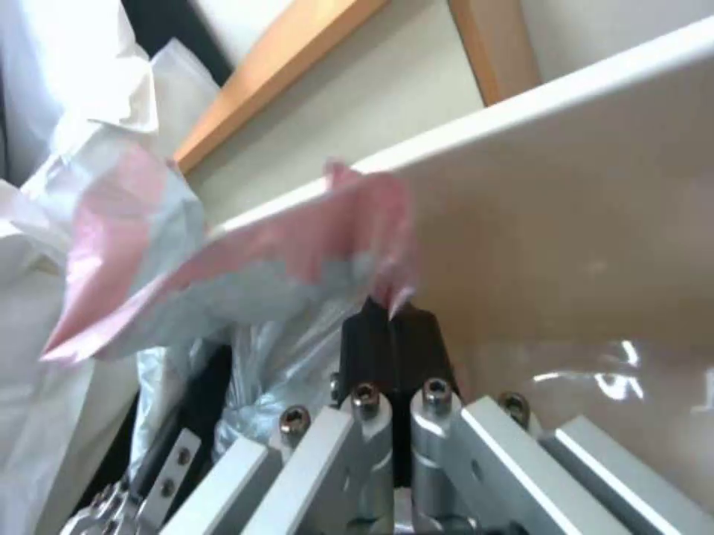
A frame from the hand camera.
Q: the spot at (417, 68) or the spot at (44, 195) nearer to camera
A: The spot at (417, 68)
Q: Is the spot at (170, 93) at less than 300 mm from the camera?
A: Nope
Q: Estimate, in the real 3D scene, the distance from the spot at (20, 329) to the spot at (44, 195). Roughly is fine.
A: Around 161 mm
Q: does the spot at (570, 63) exceed 1000 mm in distance from the camera
A: Nope
Q: Could you figure out which of the spot at (111, 29) and the spot at (20, 329) is farther away?
A: The spot at (111, 29)
Q: Estimate how far from the lens the spot at (309, 55) is. Roughly is fine.
A: Around 284 mm
Q: In three-dimensional space, how far apart are the spot at (170, 93) and the spot at (111, 29)? Roughly is fine.
A: Around 102 mm
